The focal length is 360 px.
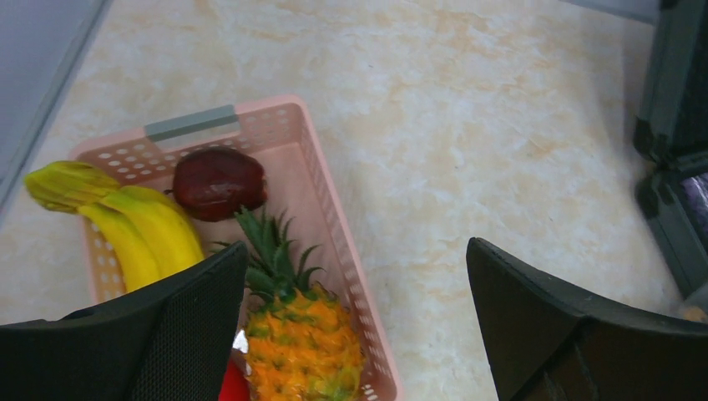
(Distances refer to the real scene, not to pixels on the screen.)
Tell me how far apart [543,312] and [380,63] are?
0.43m

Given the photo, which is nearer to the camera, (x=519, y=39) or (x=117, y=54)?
(x=117, y=54)

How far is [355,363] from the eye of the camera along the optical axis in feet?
0.95

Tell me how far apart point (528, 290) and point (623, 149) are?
0.49 meters

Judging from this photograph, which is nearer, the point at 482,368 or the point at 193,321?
the point at 193,321

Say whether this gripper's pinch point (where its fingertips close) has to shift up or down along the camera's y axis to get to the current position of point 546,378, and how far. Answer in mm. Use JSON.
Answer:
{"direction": "down", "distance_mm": 23}

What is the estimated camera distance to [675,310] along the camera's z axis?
42.0cm

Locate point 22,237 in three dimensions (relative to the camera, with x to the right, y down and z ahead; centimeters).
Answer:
(-33.9, 3.7, 35.8)

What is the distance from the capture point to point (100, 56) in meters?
0.42

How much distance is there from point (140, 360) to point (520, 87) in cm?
51.6

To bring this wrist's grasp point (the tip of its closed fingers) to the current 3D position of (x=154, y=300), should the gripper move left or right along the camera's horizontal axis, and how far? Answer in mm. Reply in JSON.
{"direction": "left", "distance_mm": 49}

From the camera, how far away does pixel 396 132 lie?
43.9cm

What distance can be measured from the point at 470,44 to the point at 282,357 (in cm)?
44.9

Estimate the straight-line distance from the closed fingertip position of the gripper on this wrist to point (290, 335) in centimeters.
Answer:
16.0

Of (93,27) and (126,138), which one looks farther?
(93,27)

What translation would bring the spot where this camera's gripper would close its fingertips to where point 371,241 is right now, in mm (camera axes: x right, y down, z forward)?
(12, 26, 250)

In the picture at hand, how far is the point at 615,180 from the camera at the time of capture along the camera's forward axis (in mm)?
459

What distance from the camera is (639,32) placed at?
53.5cm

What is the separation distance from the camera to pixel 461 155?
441mm

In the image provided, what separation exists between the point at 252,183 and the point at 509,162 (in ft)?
1.01

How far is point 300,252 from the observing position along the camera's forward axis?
0.38 m

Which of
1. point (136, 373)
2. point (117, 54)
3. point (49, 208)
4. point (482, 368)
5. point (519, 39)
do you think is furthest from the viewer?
point (519, 39)

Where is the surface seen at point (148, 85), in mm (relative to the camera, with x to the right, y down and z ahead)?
(-247, -134, 418)

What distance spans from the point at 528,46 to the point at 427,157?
0.772 feet

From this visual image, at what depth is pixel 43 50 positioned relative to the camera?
420 mm

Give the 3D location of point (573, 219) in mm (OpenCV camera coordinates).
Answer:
(260, 23, 436)

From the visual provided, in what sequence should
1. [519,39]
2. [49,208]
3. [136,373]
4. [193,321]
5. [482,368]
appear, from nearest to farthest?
1. [136,373]
2. [193,321]
3. [49,208]
4. [482,368]
5. [519,39]
